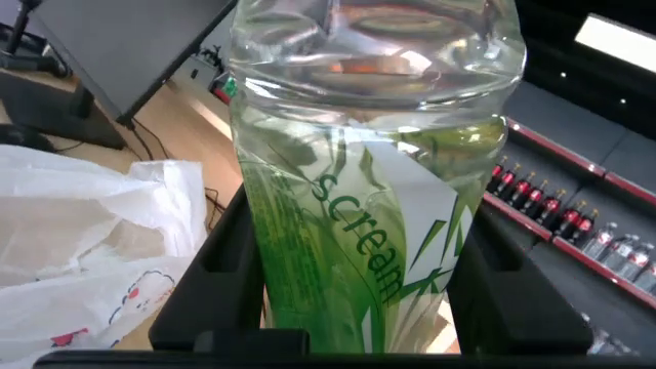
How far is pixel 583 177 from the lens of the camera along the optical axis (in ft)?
6.225

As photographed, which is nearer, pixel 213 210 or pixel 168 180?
pixel 168 180

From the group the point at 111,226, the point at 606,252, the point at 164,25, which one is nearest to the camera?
the point at 111,226

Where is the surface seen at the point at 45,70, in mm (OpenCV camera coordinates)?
(-670, -270, 787)

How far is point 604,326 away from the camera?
1.807 metres

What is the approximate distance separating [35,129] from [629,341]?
2.590 m

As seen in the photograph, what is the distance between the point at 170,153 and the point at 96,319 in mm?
565

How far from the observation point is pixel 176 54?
1.681ft

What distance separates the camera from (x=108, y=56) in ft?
1.750

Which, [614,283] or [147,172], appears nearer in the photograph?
[147,172]

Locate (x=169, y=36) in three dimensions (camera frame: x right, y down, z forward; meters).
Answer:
(-0.247, -0.231, 0.521)

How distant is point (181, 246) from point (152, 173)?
0.337 ft

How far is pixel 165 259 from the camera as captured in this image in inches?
12.91

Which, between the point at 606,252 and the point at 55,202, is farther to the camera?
the point at 606,252

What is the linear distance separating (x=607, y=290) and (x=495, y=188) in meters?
0.781

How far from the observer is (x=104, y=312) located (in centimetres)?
28.3

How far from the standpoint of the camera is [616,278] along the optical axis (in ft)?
5.712

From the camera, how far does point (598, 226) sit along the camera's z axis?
1.830m

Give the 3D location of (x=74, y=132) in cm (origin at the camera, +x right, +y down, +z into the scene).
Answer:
(-46.0, -9.3, 60.2)

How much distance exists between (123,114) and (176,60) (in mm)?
115

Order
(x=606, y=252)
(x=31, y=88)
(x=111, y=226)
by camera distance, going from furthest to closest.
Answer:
(x=606, y=252) → (x=31, y=88) → (x=111, y=226)

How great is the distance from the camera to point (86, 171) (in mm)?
358

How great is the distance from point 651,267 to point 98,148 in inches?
90.06
